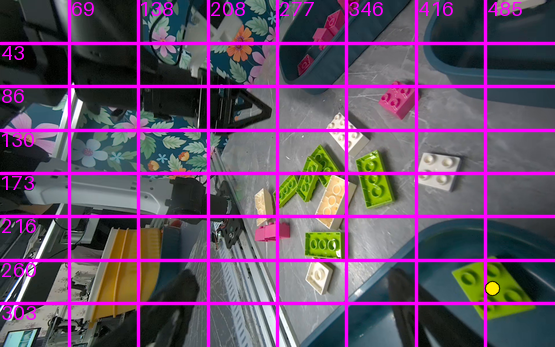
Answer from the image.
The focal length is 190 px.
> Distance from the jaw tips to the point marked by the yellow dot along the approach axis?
0.024 m.
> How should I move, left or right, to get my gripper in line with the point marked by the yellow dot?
Right.
